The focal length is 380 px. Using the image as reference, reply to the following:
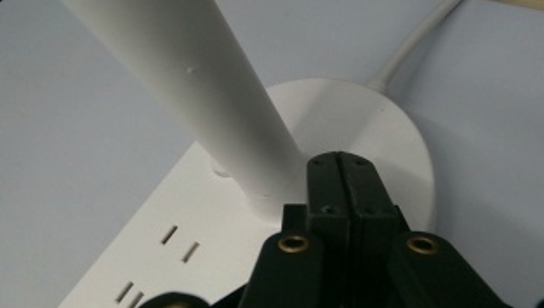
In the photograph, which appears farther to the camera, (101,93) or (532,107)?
(101,93)

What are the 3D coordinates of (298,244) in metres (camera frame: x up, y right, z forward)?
(-0.016, 0.005, 0.068)

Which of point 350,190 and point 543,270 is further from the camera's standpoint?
point 543,270

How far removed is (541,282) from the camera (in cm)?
11.5

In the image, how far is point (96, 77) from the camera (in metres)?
0.270

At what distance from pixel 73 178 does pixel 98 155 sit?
0.018m

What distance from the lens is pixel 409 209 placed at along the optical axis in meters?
0.113

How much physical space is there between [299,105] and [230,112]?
68 mm

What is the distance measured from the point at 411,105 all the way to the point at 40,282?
198mm

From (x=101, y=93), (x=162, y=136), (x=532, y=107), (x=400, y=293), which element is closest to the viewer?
(x=400, y=293)

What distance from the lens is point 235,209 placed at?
5.33 inches

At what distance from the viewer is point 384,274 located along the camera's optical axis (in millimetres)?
72

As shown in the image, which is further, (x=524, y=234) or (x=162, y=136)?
(x=162, y=136)

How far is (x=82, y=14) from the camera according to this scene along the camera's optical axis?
65 mm

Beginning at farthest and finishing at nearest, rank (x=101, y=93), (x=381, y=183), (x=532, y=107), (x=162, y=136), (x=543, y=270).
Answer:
(x=101, y=93), (x=162, y=136), (x=532, y=107), (x=543, y=270), (x=381, y=183)

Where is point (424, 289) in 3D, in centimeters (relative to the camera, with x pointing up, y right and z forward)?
(-2.1, 2.3, 5.6)

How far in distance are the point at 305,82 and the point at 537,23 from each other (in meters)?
0.112

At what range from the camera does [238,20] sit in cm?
24.4

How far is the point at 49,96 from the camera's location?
0.280 metres

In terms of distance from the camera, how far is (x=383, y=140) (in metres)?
0.129

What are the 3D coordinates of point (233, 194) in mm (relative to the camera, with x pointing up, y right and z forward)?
(-15, -14, 139)

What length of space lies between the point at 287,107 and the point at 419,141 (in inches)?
2.11
